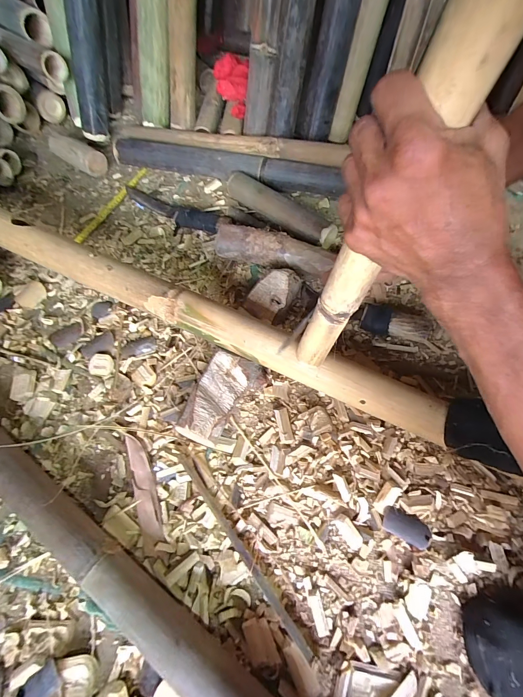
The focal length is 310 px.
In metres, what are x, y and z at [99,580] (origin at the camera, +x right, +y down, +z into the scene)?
(-0.192, 0.273, 0.360)

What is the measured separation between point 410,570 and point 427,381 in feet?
0.884

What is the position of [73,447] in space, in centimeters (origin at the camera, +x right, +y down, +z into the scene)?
(-29.7, 15.7, 48.4)

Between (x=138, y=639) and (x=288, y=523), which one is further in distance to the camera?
(x=288, y=523)

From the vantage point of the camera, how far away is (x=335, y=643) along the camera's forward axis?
0.373 metres

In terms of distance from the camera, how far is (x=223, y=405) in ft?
1.505

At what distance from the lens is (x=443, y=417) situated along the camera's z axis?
408mm

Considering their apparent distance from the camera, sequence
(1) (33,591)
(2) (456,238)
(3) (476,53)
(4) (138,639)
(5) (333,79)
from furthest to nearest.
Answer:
(5) (333,79)
(1) (33,591)
(4) (138,639)
(2) (456,238)
(3) (476,53)

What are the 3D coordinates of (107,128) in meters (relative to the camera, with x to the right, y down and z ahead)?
(-0.390, -0.560, 0.777)

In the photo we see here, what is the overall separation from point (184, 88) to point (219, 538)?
93.4cm

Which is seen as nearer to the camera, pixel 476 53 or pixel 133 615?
pixel 476 53

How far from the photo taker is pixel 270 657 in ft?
1.195

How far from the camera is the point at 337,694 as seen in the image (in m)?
0.355

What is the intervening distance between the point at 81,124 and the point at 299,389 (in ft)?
2.849

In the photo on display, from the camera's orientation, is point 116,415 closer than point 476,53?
No

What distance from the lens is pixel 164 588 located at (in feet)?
1.265

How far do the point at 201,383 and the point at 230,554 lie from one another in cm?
23.7

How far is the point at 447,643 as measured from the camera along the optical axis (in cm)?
37.0

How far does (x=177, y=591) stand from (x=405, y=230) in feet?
1.561

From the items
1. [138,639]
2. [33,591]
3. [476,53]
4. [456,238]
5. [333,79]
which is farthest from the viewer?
[333,79]

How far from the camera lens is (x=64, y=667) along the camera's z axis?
1.204 feet

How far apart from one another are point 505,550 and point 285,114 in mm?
865

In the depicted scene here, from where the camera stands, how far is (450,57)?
15.7 cm
